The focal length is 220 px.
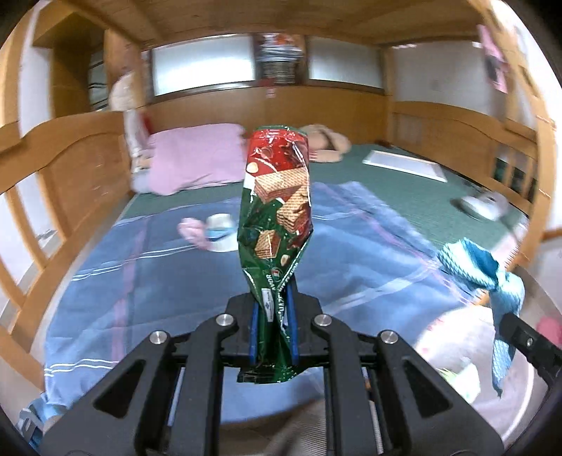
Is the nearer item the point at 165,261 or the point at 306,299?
the point at 306,299

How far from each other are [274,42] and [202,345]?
1.94m

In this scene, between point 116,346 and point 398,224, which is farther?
point 398,224

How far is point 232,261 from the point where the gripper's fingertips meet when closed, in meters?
0.37

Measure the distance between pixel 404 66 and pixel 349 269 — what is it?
6.016ft

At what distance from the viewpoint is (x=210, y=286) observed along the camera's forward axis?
42.2cm

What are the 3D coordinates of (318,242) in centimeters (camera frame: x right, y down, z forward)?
(11.2, 4.3, 52.4)

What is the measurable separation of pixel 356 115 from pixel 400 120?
15.77 inches

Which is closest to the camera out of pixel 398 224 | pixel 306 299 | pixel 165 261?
pixel 306 299

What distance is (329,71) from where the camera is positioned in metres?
1.31

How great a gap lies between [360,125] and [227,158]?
1216 mm

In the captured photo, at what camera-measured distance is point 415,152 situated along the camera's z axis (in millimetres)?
1360

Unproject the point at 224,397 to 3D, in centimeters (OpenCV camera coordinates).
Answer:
(-6.9, 24.4, 22.9)

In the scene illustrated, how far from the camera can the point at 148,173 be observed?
0.93 metres

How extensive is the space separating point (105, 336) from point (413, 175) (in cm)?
136.8

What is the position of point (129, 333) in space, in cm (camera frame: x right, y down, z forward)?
(-27.2, 20.4, 30.5)

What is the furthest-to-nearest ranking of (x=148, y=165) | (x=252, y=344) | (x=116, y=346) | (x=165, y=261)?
1. (x=148, y=165)
2. (x=165, y=261)
3. (x=116, y=346)
4. (x=252, y=344)

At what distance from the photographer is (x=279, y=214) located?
0.10 metres

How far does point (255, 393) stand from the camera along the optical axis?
23.5 cm

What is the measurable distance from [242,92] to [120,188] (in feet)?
3.27

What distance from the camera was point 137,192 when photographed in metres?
0.94

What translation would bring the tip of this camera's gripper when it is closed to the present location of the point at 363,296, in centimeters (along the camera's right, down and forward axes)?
(17.2, 10.0, 23.8)

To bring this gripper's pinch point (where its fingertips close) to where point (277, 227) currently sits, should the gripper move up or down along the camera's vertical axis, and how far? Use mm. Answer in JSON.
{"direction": "up", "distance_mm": 34}

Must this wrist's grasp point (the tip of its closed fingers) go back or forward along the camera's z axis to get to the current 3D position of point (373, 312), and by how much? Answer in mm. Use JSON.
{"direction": "forward", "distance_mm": 204}

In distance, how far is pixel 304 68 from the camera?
1.30 meters

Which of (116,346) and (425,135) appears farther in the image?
(425,135)

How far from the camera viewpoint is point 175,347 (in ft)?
0.22
